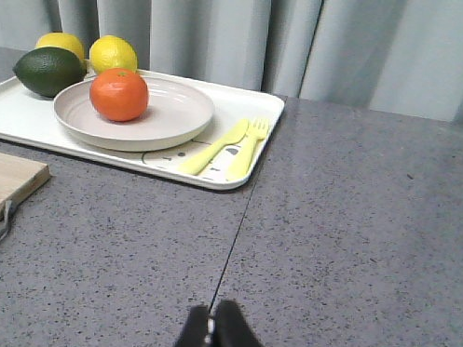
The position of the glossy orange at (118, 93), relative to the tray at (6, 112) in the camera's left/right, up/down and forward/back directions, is 15.0 centimeters to the right, 1.4 centimeters up and 3.9 centimeters back.
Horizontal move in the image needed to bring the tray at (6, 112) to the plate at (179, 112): right.
